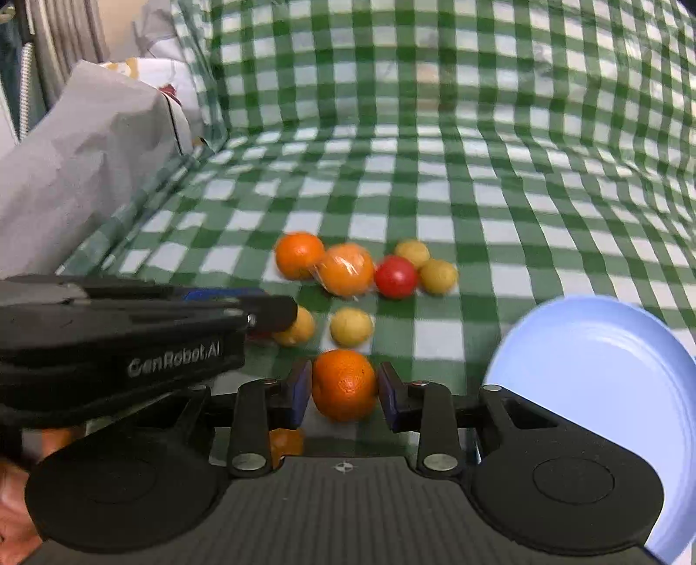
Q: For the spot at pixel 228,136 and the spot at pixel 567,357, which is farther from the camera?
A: the spot at pixel 228,136
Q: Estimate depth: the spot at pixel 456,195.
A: approximately 31.2 centimetres
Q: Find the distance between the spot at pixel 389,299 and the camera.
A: approximately 23.8 centimetres
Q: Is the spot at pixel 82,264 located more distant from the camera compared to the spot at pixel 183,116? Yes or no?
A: no
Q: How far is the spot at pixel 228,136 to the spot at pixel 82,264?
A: approximately 34.3 centimetres
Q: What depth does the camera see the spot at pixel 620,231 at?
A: approximately 25.6 centimetres
